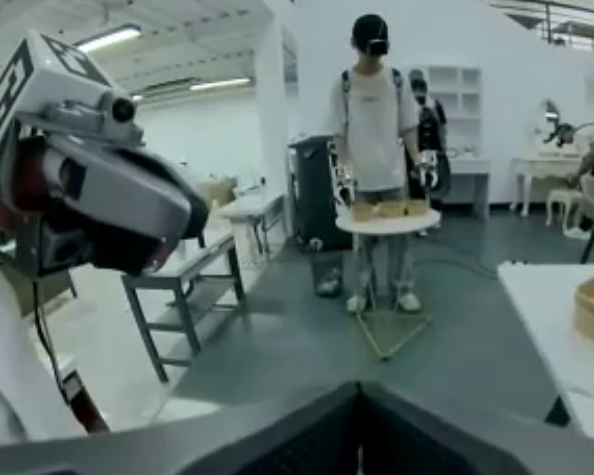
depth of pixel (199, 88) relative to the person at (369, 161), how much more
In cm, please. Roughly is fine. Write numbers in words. three hundred twenty-six centimetres
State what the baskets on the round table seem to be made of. Woven wicker or bamboo
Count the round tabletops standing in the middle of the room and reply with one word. One
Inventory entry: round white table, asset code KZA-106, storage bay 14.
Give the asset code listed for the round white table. KZA-106
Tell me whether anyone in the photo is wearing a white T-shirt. Yes, someone standing behind the small round table is wearing one.
